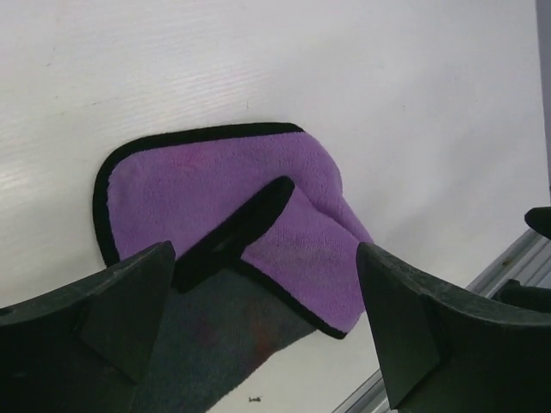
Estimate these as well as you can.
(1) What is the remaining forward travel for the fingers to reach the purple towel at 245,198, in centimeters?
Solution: 7.9 cm.
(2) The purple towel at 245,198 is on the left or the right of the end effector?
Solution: Left.
